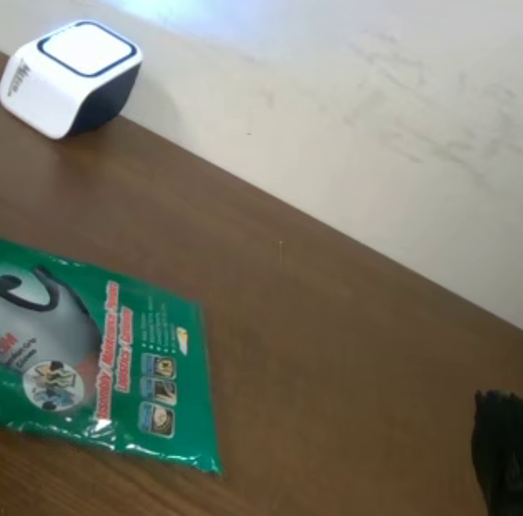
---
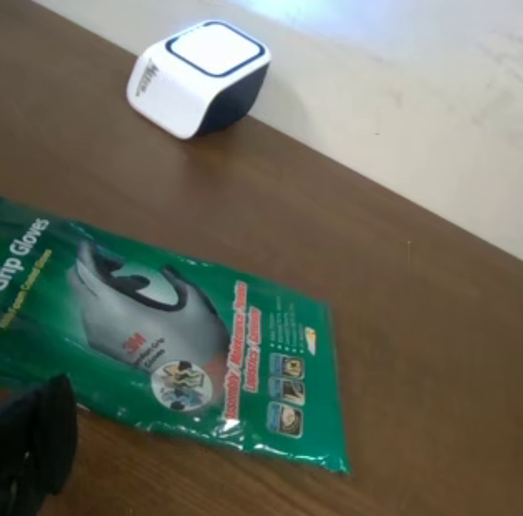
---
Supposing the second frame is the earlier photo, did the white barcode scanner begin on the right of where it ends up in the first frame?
yes

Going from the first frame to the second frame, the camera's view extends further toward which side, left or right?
left

